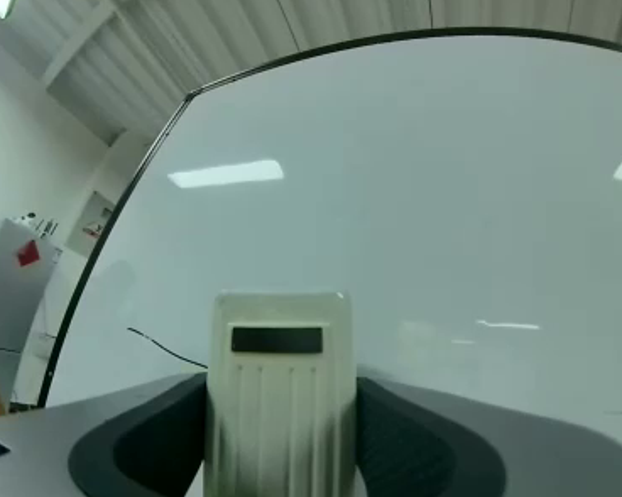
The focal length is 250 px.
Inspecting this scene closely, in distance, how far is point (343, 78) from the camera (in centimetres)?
20.2

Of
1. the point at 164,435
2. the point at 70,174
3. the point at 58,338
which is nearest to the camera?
the point at 164,435

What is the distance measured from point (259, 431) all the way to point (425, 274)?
0.092 metres

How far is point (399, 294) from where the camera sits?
0.367 feet

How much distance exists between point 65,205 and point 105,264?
2.344 meters

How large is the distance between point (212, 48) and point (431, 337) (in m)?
1.723

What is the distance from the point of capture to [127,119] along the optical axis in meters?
1.809

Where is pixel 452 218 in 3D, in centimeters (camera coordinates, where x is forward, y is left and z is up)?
(11.9, -7.0, 1.5)

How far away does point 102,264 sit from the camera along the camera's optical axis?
0.214 m

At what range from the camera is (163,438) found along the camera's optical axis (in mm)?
58

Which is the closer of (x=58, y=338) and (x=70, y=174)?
(x=58, y=338)

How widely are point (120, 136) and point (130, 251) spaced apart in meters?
2.652

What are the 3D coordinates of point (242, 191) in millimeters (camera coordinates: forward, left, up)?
(179, 50, 42)

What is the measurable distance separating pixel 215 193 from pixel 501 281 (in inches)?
7.56

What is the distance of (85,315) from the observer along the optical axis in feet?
0.626

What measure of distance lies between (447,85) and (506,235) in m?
0.126

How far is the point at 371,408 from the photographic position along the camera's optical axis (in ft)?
0.251

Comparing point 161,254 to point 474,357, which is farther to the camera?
point 161,254

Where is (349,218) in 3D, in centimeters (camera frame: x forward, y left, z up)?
(13.9, -2.1, 1.6)

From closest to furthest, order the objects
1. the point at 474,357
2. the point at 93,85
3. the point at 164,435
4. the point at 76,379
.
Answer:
the point at 164,435 → the point at 474,357 → the point at 76,379 → the point at 93,85

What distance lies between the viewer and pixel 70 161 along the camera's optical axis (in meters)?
1.600

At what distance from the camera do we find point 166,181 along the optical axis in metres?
0.231

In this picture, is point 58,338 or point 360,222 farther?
point 58,338
